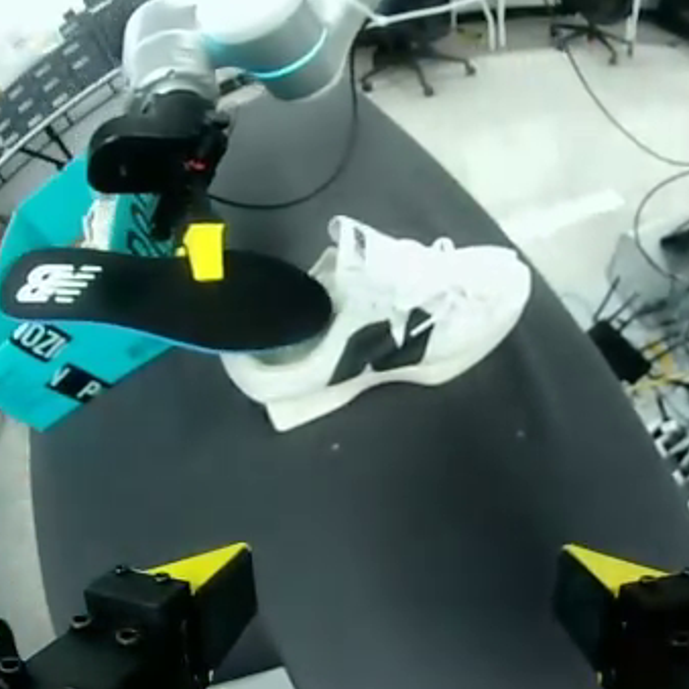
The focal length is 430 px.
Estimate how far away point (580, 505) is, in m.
0.339
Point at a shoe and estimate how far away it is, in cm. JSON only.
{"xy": [423, 311], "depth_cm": 35.5}
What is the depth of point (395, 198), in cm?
52.1
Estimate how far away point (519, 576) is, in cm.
32.2
